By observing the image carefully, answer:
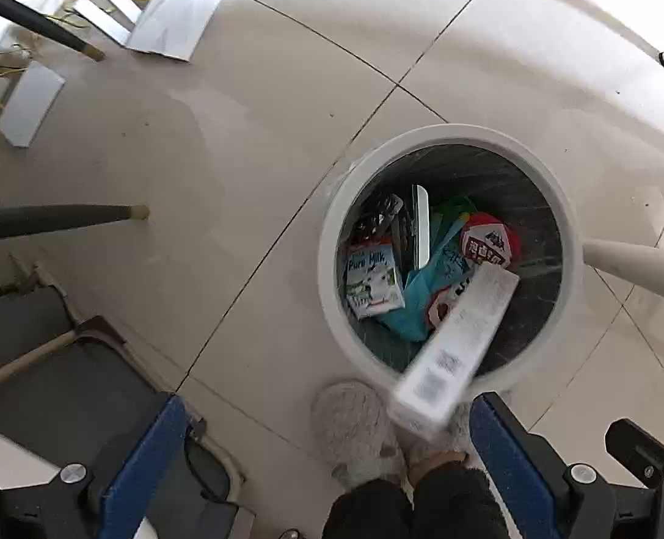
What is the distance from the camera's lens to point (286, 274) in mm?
557

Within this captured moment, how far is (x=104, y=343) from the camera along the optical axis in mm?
544

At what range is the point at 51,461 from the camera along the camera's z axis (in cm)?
30.9

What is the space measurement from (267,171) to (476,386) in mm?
402

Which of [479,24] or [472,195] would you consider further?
[479,24]

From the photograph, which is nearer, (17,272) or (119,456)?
(119,456)

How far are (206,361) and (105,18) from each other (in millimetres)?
584

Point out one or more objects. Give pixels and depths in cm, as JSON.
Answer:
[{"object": "grey mat", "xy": [36, 363], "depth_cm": 39.3}, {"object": "milk carton", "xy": [371, 279], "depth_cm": 34.4}, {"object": "long white toothpaste box", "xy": [456, 347], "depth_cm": 30.0}, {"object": "round white trash bin", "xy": [571, 265], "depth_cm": 30.0}]

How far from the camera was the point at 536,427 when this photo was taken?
0.591m

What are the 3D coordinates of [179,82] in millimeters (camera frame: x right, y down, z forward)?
(-240, -301, 514)

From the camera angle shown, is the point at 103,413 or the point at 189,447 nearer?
the point at 103,413

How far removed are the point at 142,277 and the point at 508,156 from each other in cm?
54.5

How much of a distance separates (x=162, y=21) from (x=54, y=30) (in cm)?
18.3

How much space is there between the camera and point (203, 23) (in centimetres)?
48.5

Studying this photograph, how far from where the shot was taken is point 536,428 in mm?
591

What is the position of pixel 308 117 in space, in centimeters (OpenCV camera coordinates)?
(-3.4, -22.4, 52.3)

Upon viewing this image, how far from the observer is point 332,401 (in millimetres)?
551

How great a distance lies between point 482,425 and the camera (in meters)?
0.101
